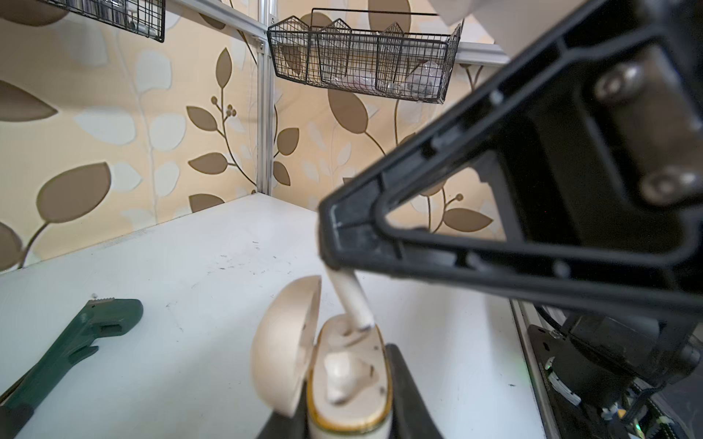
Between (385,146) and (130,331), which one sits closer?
(130,331)

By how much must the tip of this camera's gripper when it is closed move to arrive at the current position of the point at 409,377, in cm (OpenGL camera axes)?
(1.9, 0.4, 1.7)

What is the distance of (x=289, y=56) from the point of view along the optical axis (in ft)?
2.11

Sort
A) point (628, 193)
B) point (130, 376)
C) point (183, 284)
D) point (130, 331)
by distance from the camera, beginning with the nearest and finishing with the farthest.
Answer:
point (628, 193)
point (130, 376)
point (130, 331)
point (183, 284)

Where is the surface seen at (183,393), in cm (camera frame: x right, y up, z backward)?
(-17.0, -16.6, -24.9)

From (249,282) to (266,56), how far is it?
0.59 metres

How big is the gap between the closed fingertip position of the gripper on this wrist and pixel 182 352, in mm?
291

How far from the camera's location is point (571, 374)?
0.979ft

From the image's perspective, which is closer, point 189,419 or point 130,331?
point 189,419

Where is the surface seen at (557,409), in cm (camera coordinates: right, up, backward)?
(24.1, -20.9, -28.7)

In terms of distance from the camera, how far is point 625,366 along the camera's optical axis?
0.859 ft

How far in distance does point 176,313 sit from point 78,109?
0.35 meters

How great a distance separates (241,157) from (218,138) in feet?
0.30

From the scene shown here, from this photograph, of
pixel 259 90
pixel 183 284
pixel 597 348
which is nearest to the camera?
pixel 597 348

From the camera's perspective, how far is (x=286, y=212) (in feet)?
2.20

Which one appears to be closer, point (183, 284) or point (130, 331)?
point (130, 331)

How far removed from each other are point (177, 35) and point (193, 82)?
79mm

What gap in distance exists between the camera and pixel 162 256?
43.1 cm

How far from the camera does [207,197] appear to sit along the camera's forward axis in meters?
0.65

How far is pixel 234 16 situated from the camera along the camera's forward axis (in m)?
0.56

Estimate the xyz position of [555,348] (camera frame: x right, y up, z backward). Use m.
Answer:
(0.308, -0.182, -0.370)

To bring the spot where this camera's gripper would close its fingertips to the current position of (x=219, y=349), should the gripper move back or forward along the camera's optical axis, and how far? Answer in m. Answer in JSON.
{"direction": "forward", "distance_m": 0.202}

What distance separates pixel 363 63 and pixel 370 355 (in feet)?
2.05

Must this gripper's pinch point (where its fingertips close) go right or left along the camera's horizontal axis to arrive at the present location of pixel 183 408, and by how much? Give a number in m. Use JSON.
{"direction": "left", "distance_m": 0.162}

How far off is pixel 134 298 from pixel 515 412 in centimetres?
50.8

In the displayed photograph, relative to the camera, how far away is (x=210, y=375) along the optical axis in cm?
26.8

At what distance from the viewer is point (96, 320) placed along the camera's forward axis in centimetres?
27.9
